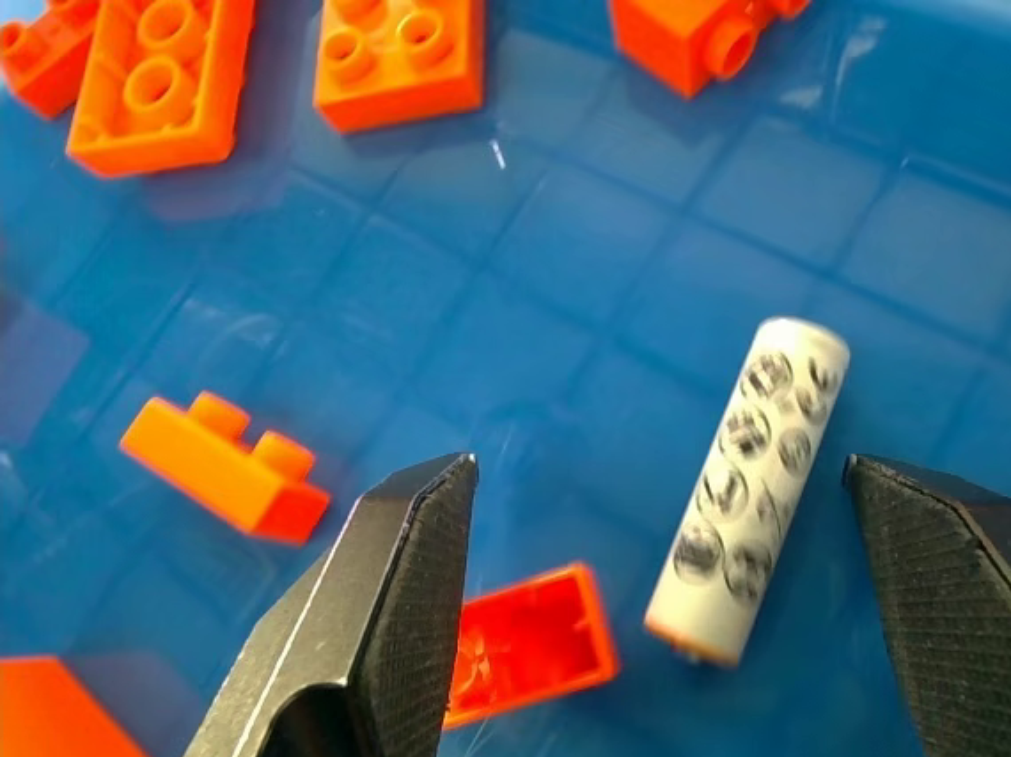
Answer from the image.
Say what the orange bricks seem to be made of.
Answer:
The orange bricks seem to be made of hard, shiny plastic.
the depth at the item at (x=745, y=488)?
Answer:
0.098 metres
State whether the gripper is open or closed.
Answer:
The gripper is open.
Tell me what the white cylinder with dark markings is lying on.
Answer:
The white cylinder is lying on a blue surface with a grid of lines.
